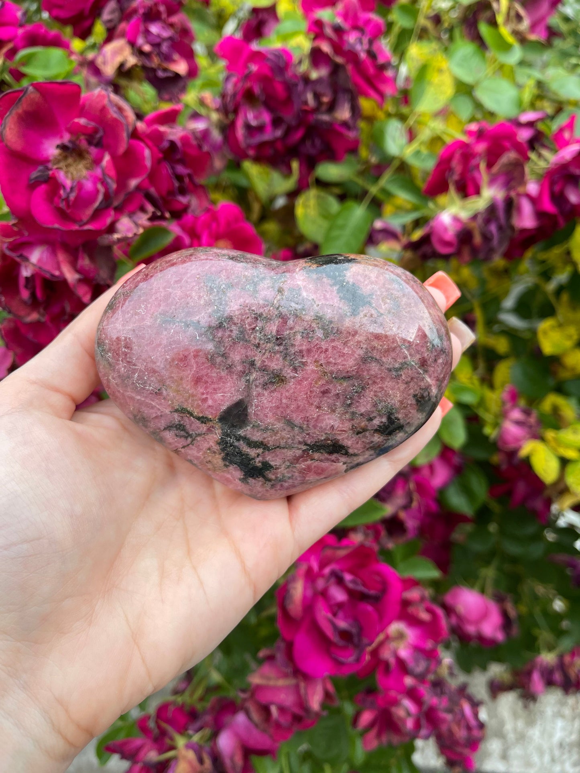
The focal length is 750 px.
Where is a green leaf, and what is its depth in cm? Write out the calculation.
Location: (44, 62)
Opposite edges: (14, 60), (73, 66)
Apparent size = sqrt((73 - 14)**2 + (66 - 60)**2) = 59 px
Real size ~ 2.9 cm
Depth = focal length * real size / apparent size = 750 * 2.9 / 59 = 36.9 cm
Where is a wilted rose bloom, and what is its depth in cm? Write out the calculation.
Location: (337, 606)
Opposite edges: (308, 674), (363, 544)
Apparent size = sqrt((363 - 308)**2 + (674 - 544)**2) = 141 px
Real size ~ 6.6 cm
Depth = focal length * real size / apparent size = 750 * 6.6 / 141 = 35.1 cm
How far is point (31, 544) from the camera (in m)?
0.326
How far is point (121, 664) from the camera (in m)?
0.340
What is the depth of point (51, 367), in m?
0.359
